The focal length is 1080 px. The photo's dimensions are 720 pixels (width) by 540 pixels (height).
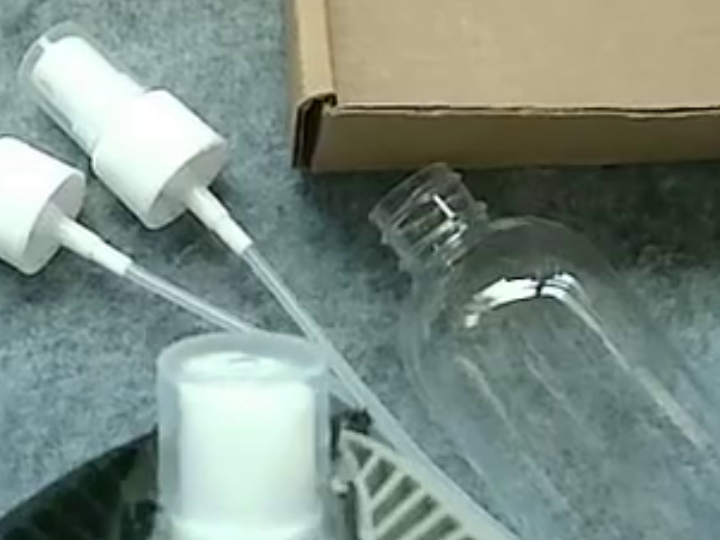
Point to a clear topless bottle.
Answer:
(627, 455)

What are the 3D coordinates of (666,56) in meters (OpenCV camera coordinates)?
(0.062, -0.044, 0.234)

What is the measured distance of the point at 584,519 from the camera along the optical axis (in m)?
0.218

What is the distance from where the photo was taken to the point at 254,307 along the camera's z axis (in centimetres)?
22.0

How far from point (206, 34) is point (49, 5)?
0.035 m

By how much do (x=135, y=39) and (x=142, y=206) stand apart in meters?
0.045

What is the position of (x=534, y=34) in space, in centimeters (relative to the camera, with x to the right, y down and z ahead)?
(3.6, -4.9, 23.3)

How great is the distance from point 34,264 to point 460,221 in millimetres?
83

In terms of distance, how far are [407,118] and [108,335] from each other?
7.6cm

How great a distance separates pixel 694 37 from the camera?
9.27 inches

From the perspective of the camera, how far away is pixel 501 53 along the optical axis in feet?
0.759

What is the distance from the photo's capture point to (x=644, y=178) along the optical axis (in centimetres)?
23.2

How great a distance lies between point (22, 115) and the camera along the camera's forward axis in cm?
22.3

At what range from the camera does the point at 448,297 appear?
0.722 ft

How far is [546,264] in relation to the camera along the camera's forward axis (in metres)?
0.221
